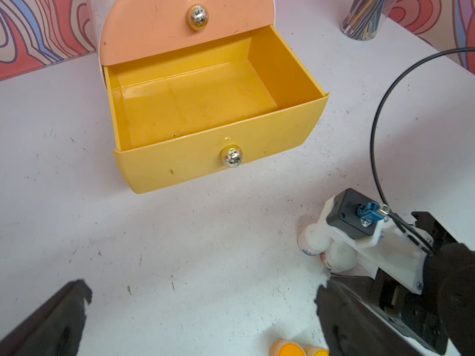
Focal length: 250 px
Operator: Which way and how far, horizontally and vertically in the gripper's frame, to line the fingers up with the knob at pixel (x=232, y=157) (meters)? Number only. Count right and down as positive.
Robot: (+0.033, +0.030)
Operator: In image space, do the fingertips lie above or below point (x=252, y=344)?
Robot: above
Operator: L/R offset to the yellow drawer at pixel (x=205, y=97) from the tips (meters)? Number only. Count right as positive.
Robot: +0.007
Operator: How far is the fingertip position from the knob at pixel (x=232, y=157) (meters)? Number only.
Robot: 0.173
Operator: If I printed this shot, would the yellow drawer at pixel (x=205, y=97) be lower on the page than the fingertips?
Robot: no
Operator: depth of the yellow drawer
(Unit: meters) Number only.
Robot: 0.361
